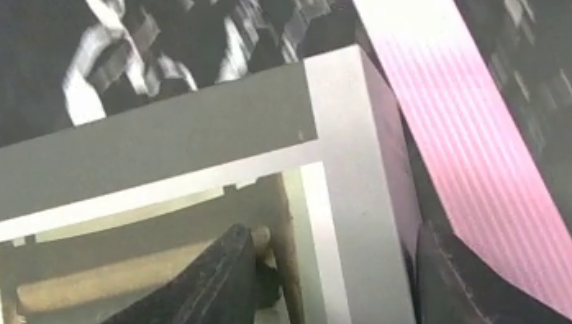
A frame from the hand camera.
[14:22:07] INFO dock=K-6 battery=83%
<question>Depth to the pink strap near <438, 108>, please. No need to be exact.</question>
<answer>19 cm</answer>
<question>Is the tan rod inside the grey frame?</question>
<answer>Yes, it is.</answer>
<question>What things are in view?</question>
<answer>A grey box-like frame, a tan rod, a pink ribbed strip, dark gripper fingers and a black-and-white patterned surface.</answer>
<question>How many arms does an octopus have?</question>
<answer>An octopus has eight arms.</answer>
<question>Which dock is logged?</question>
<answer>Dock K-6.</answer>
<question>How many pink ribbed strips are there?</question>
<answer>There is one pink ribbed strip.</answer>
